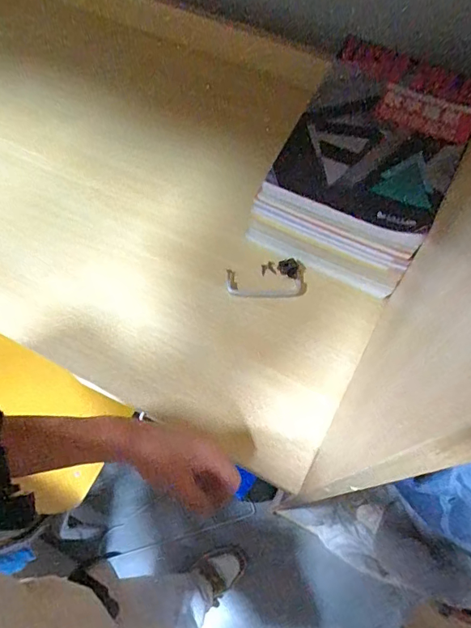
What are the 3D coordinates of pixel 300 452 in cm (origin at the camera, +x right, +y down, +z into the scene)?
(8.0, 17.0, 56.3)

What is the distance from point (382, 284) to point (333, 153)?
17.8cm

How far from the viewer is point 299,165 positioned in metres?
0.60

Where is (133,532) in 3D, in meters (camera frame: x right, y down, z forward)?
(-0.274, 0.583, 1.204)

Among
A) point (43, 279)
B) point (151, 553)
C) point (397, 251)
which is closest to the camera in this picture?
point (397, 251)

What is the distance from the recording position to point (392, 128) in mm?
625

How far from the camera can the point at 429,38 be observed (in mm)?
638

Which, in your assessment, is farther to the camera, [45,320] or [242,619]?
[242,619]

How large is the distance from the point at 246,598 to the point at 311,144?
1091 mm

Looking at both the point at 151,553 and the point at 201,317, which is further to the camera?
the point at 151,553

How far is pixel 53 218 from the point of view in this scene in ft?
2.39

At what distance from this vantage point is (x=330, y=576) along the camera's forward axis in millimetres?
1172

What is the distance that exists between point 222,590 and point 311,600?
9.43 inches

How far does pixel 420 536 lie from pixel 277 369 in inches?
23.61

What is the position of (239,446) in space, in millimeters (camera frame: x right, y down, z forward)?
(4, 165, 570)

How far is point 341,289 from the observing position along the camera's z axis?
0.65m

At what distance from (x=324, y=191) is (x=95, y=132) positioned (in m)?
0.45

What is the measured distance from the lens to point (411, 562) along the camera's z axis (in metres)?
0.95

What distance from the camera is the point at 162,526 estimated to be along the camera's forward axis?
1214mm

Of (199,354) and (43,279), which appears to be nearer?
(199,354)

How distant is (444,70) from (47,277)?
615mm

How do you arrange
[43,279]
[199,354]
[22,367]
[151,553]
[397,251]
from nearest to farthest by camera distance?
1. [397,251]
2. [199,354]
3. [43,279]
4. [22,367]
5. [151,553]

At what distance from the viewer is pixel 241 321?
2.092 feet
